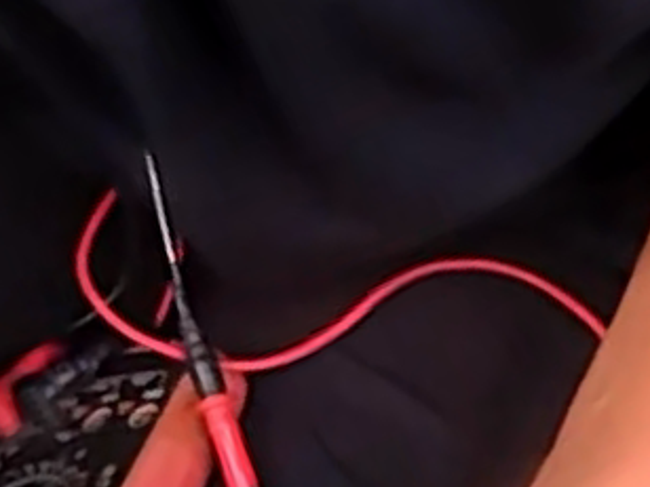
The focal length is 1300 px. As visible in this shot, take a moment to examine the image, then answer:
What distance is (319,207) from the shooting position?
0.376m

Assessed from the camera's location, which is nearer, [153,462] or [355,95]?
[355,95]

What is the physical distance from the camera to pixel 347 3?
10.93 inches

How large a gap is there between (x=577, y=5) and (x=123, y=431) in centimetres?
22.2

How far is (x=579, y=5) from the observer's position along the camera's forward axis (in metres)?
0.279

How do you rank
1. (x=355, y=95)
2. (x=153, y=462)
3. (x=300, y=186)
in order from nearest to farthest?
1. (x=355, y=95)
2. (x=300, y=186)
3. (x=153, y=462)

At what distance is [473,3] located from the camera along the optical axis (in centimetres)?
27.8

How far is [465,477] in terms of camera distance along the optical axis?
1.437 feet

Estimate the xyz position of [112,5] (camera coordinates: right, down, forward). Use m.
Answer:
(-0.050, -0.056, 0.311)

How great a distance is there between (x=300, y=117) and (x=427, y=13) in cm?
6.0

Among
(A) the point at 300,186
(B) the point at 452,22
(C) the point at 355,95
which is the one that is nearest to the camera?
(B) the point at 452,22

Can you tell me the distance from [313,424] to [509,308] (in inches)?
3.11

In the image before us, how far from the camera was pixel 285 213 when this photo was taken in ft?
1.264

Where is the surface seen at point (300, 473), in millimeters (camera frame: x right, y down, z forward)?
(-7, 75, 438)

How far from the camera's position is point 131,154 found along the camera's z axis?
436mm

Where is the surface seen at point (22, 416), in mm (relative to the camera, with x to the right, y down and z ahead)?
(-100, 57, 456)

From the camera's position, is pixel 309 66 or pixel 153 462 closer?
pixel 309 66

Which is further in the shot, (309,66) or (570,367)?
(570,367)

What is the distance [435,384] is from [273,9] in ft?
0.658

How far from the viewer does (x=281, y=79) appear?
0.316 meters

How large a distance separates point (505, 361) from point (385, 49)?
0.185 metres

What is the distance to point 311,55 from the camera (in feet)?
0.985

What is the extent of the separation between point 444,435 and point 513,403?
2.6 cm
